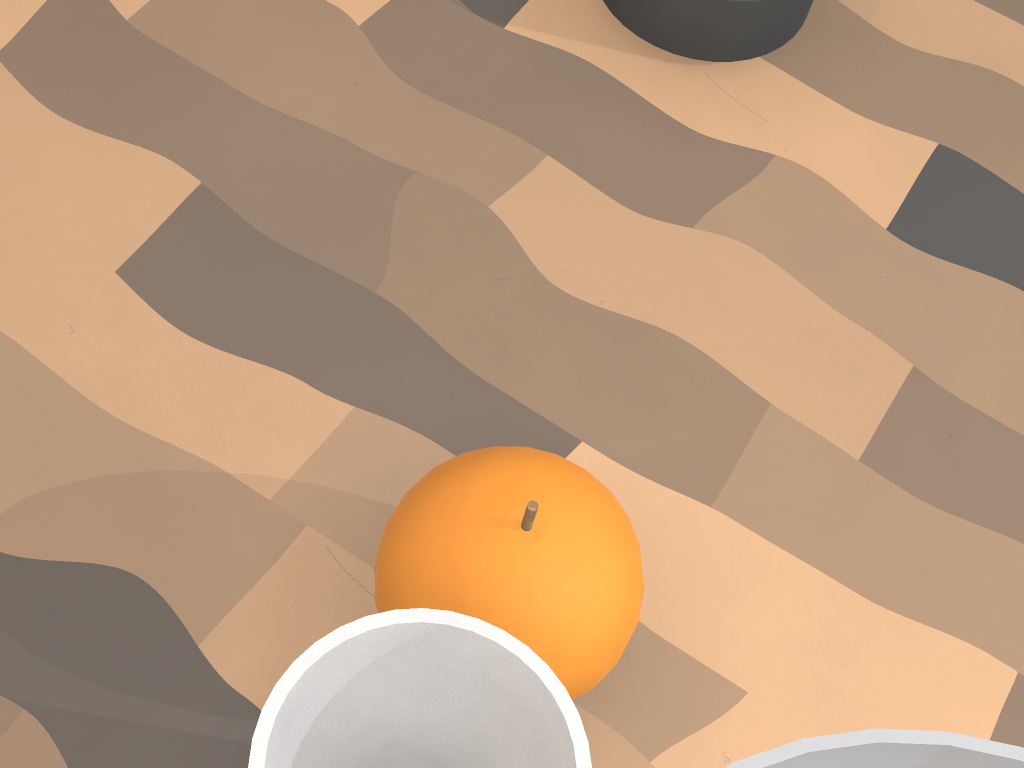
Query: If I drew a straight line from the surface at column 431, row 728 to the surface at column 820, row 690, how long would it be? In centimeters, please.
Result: Close to 11.0cm.
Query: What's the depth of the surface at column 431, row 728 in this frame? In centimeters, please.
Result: Roughly 34.6cm.
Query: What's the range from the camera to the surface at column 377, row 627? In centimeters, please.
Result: Somewhere near 30.8cm.
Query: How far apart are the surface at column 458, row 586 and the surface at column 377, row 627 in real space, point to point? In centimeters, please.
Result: The distance is about 3.6cm.
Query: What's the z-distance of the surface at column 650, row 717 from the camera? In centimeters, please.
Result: Somewhere near 38.7cm.
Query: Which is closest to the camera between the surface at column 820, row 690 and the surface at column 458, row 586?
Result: Pretty sure it's the surface at column 458, row 586.
